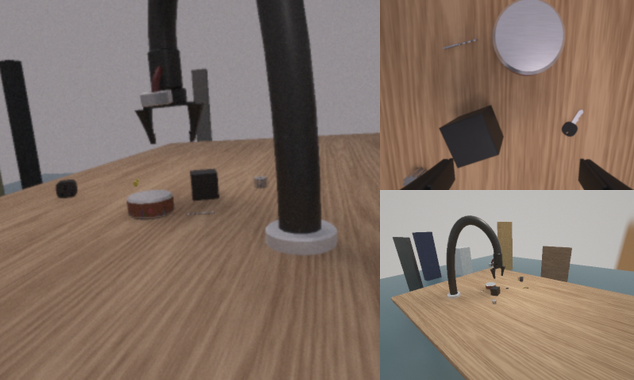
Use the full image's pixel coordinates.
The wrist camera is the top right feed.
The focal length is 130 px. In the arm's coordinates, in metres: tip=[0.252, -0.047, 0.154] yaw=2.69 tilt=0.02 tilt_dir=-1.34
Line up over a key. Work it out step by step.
Key: pixel (572, 125)
Where the gripper would land: (517, 117)
Offset right in the picture: about 0.082 m
Offset up in the picture: about -0.011 m
Picture right, in the arm's axes = (cos(yaw), sin(yaw)) = (cos(2.69), sin(2.69)) = (-0.900, 0.436)
Picture up, in the arm's axes = (-sin(yaw), cos(yaw)) = (-0.436, -0.900)
Move = offset right * picture right + offset up * picture up = 0.082 * (-0.900, 0.436) + (-0.011) * (-0.436, -0.900) = (-0.069, 0.046) m
Target = tip + move = (0.252, -0.047) + (-0.069, 0.046) = (0.183, -0.001) m
Length of the move = sqrt((-0.069)^2 + 0.046^2) = 0.083 m
Already lined up (within 0.02 m)? 0.083 >= 0.02, so no
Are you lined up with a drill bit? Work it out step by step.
Drill bit: pixel (459, 44)
Where the gripper would land: (517, 117)
Offset right in the picture: about -0.082 m
Offset up in the picture: about 0.107 m
Picture right, in the arm's axes = (cos(yaw), sin(yaw)) = (cos(2.69), sin(2.69)) = (-0.900, 0.436)
Picture up, in the arm's axes = (-sin(yaw), cos(yaw)) = (-0.436, -0.900)
Move = offset right * picture right + offset up * picture up = -0.082 * (-0.900, 0.436) + 0.107 * (-0.436, -0.900) = (0.027, -0.132) m
Target = tip + move = (0.252, -0.047) + (0.027, -0.132) = (0.279, -0.179) m
Length of the move = sqrt(0.027^2 + (-0.132)^2) = 0.135 m
Lined up (within 0.02 m)? 0.135 >= 0.02, so no
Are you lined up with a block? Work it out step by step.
Block: pixel (473, 136)
Where the gripper would land: (517, 117)
Offset right in the picture: about -0.050 m
Offset up in the picture: about -0.007 m
Picture right, in the arm's axes = (cos(yaw), sin(yaw)) = (cos(2.69), sin(2.69)) = (-0.900, 0.436)
Picture up, in the arm's axes = (-sin(yaw), cos(yaw)) = (-0.436, -0.900)
Move = offset right * picture right + offset up * picture up = -0.050 * (-0.900, 0.436) + (-0.007) * (-0.436, -0.900) = (0.048, -0.015) m
Target = tip + move = (0.252, -0.047) + (0.048, -0.015) = (0.300, -0.062) m
Length of the move = sqrt(0.048^2 + (-0.015)^2) = 0.050 m
Lined up (within 0.02 m)? 0.050 >= 0.02, so no
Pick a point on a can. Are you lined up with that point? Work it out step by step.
Can: pixel (529, 36)
Where the gripper would land: (517, 117)
Offset right in the picture: about 0.013 m
Offset up in the picture: about 0.105 m
Picture right, in the arm's axes = (cos(yaw), sin(yaw)) = (cos(2.69), sin(2.69)) = (-0.900, 0.436)
Picture up, in the arm's axes = (-sin(yaw), cos(yaw)) = (-0.436, -0.900)
Move = offset right * picture right + offset up * picture up = 0.013 * (-0.900, 0.436) + 0.105 * (-0.436, -0.900) = (-0.057, -0.089) m
Target = tip + move = (0.252, -0.047) + (-0.057, -0.089) = (0.195, -0.136) m
Length of the move = sqrt((-0.057)^2 + (-0.089)^2) = 0.106 m
Lined up (within 0.02 m)? 0.106 >= 0.02, so no
